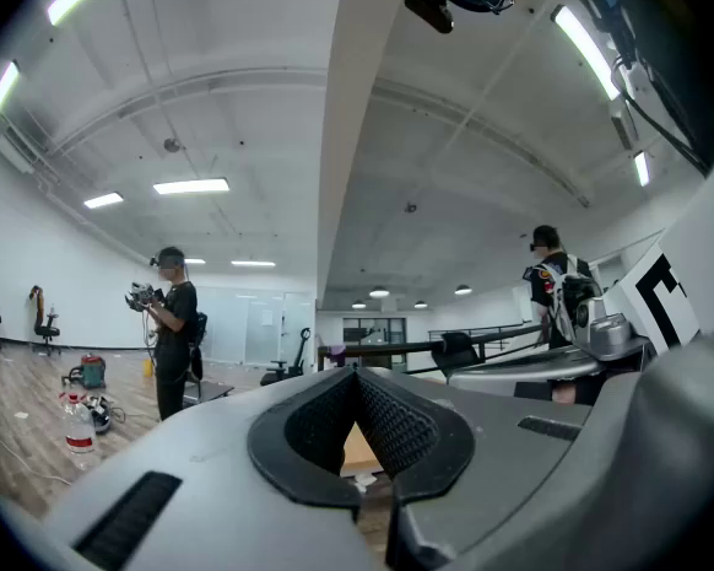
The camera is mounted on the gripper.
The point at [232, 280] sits 5.24 m from the camera.
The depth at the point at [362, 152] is 2.15 m.
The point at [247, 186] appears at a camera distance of 2.89 m.
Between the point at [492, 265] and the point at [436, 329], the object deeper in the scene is the point at [436, 329].
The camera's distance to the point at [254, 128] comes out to 1.86 m.
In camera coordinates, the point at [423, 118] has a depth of 1.65 m.
